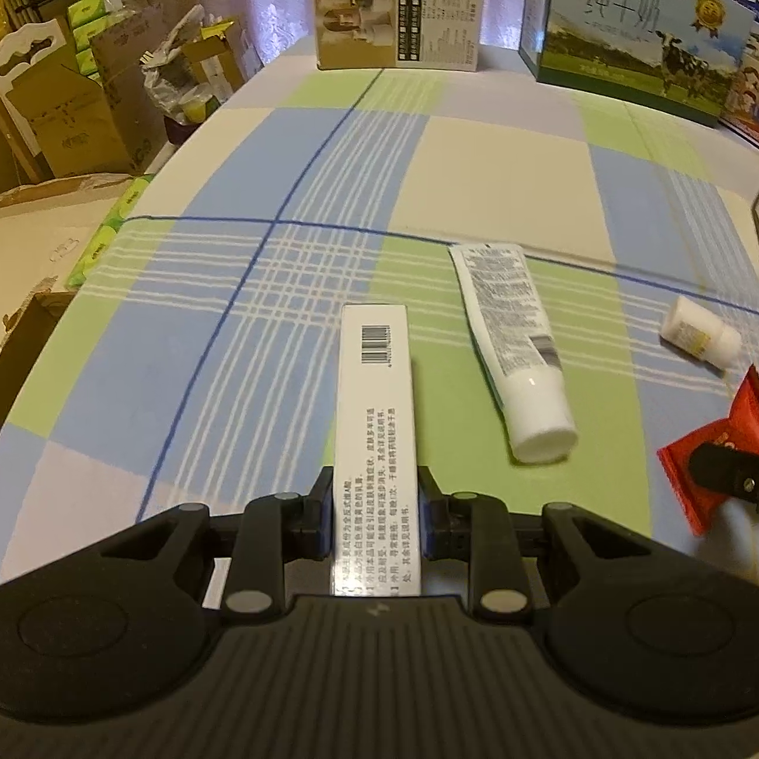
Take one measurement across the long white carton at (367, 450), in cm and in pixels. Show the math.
Physical span ≈ 2.6 cm
Opposite edges: (334, 450), (415, 450)
Apparent span = 415 - 334 = 81 px
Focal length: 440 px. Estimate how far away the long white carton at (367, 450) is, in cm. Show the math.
Distance from the camera = focal length · physical span / apparent span = 440 · 2.6 / 81 = 14.1 cm
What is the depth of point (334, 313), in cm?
22.4
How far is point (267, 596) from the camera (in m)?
0.062
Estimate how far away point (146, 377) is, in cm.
20.4
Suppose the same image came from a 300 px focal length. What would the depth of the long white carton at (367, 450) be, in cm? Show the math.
Distance from the camera = focal length · physical span / apparent span = 300 · 2.6 / 81 = 9.6 cm
